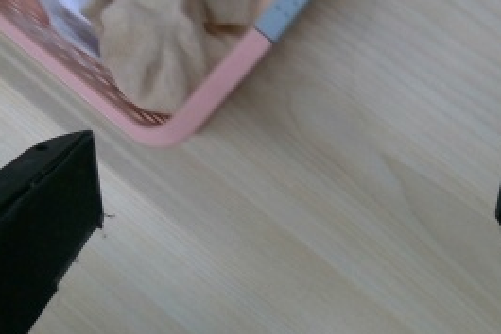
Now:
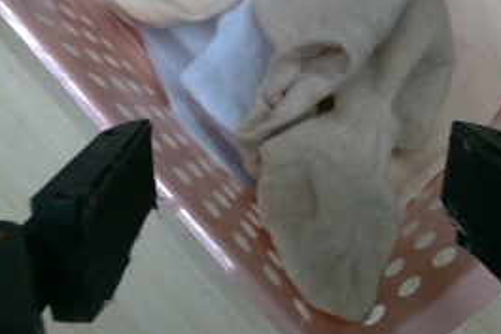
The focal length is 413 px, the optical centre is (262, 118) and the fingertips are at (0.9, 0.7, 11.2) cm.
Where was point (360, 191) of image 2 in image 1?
[165, 20]
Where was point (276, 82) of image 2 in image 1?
out of view
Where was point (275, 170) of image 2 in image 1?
[111, 28]
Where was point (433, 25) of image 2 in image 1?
out of view
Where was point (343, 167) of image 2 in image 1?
[154, 9]
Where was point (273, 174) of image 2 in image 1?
[110, 30]
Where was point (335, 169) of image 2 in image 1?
[149, 12]
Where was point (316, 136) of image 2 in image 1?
out of view
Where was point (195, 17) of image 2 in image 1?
out of view
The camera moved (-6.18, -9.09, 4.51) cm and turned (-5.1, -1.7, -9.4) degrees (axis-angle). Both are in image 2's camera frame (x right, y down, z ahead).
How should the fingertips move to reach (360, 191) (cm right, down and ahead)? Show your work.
Match in image 1: (165, 20)
Lens distortion: small
Corrected for the turn = (165, 20) rotated by (5.1, 1.7, 9.4) degrees = (196, -33)
Disparity in y = -33 - 191 = -224 px
Pixels from centre = -33 - 118 = -151 px
Depth = (focal length * move down - pixels from centre * move ahead) / disparity = (413 * (-9.09) - (-151) * 4.51) / (-224) = (-3754.17 - (-681.01)) / (-224) = -3073.16 / (-224) = 13.7 cm
Right of the camera = (x - centre x) * depth / focal length = (360 - 262) * 13.7 / 413 = 3.3 cm
Down from the camera = (y - centre y) * depth / focal length = (191 - 118) * 13.7 / 413 = 2.4 cm
From the fingertips = (right, down, depth) - fingertips = (3.3, 2.4, 13.7) - (0.9, 0.7, 11.2) = (2.4, 1.7, 2.5) cm
Between the fingers? no
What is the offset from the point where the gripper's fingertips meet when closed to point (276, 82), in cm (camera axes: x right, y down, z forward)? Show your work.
Match in image 1: out of view, so can't triangulate
Estimated depth ≈ 14.8 cm
Right of the camera = (x - centre x) * depth / focal length = (276 - 262) * 14.8 / 413 = 0.5 cm
Down from the camera = (y - centre y) * depth / focal length = (82 - 118) * 14.8 / 413 = -1.3 cm
From the fingertips = (right, down, depth) - fingertips = (0.5, -1.3, 14.8) - (0.9, 0.7, 11.2) = (-0.4, -2.0, 3.6) cm
Between the fingers? no
